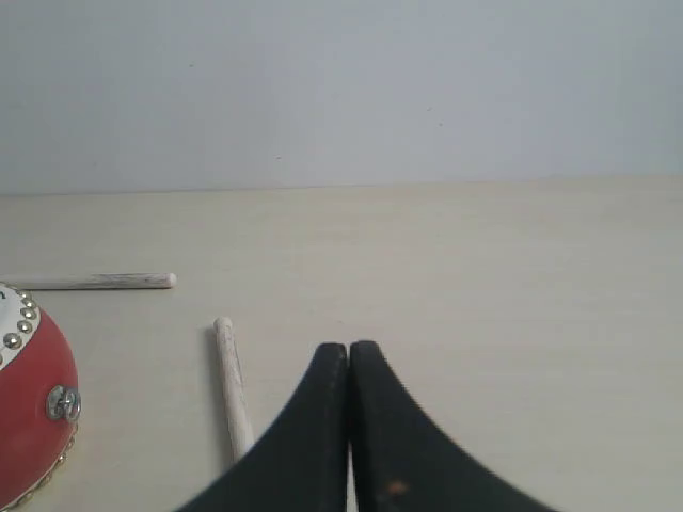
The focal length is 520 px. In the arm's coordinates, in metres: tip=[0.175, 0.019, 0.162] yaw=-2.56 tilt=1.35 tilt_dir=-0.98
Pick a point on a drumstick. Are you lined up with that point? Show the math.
Drumstick: at (232, 382)
Going straight down, the gripper lands: below the picture
Offset right in the picture ≈ -0.085 m
Offset up in the picture ≈ 0.184 m
Picture right, in the arm's axes = (cos(yaw), sin(yaw)) = (cos(-2.56), sin(-2.56)) = (-0.836, -0.549)
Picture up, in the arm's axes = (-sin(yaw), cos(yaw)) = (0.549, -0.836)
Move = offset right * picture right + offset up * picture up = -0.085 * (-0.836, -0.549) + 0.184 * (0.549, -0.836) = (0.172, -0.107) m
Goal = tip + move = (0.175, 0.019) + (0.172, -0.107) = (0.347, -0.088) m
Distance to move = sqrt(0.172^2 + (-0.107)^2) = 0.203 m
Lined up (within 0.02 m)? 0.203 >= 0.02, so no
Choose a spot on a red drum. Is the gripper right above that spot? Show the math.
Red drum: at (31, 421)
Going straight down, the gripper lands: below the picture
Offset right in the picture ≈ -0.177 m
Offset up in the picture ≈ 0.111 m
Picture right, in the arm's axes = (cos(yaw), sin(yaw)) = (cos(-2.56), sin(-2.56)) = (-0.836, -0.549)
Picture up, in the arm's axes = (-sin(yaw), cos(yaw)) = (0.549, -0.836)
Move = offset right * picture right + offset up * picture up = -0.177 * (-0.836, -0.549) + 0.111 * (0.549, -0.836) = (0.209, 0.004) m
Goal = tip + move = (0.175, 0.019) + (0.209, 0.004) = (0.384, 0.023) m
Distance to move = sqrt(0.209^2 + 0.004^2) = 0.209 m
Lined up (within 0.02 m)? 0.209 >= 0.02, so no
